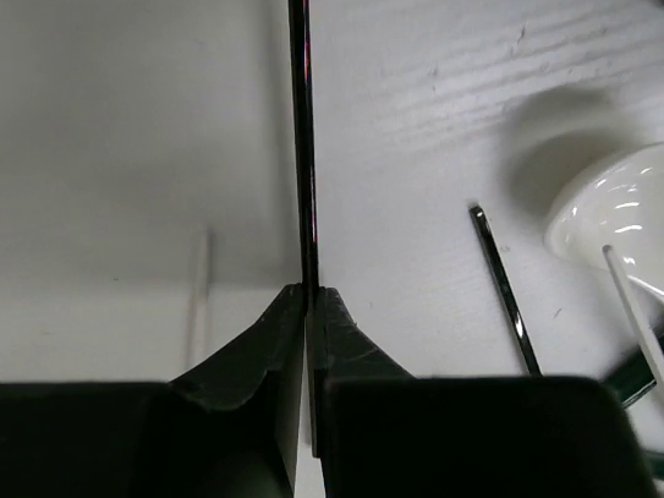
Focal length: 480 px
How far away does the bench located at 80,127 sit from the point where this was shot in centimetres? Round it. Leave out the unit.
11

The thin black chopstick located at 300,127 is how far from the camera in centimetres? Round it. Leave out the unit.
12

Please report the distance between the lens and the spot at pixel 18,93. Give it in centimetres. Round it. Leave out the unit.
11

Check which of the spot at pixel 563,291 and the spot at pixel 236,212 is farther from the camera.
spot at pixel 563,291

Using depth, how far is the spot at pixel 155,302 from the thin black chopstick located at 300,127 in centimetres? Round it. Leave out the unit.
7

Length of the straight line joining the spot at pixel 508,237 and the bench located at 80,127 in centimetres? Round it. Leave out the unit.
13

